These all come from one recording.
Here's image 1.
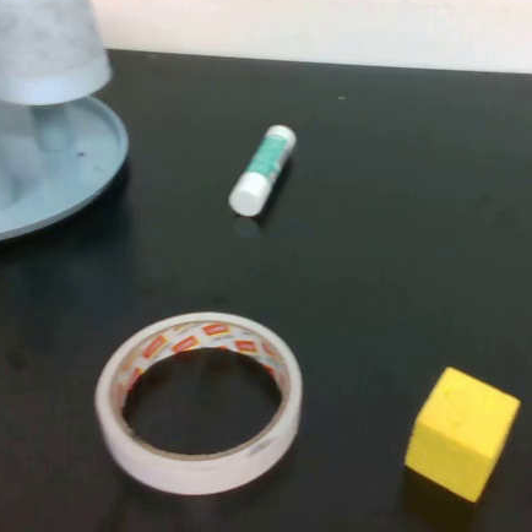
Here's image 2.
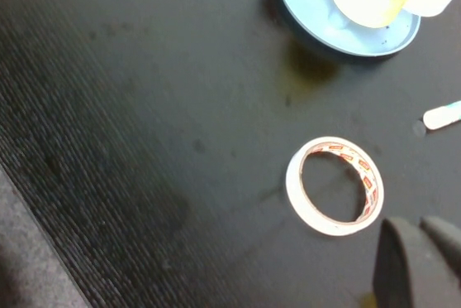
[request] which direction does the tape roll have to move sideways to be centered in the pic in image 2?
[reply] Left
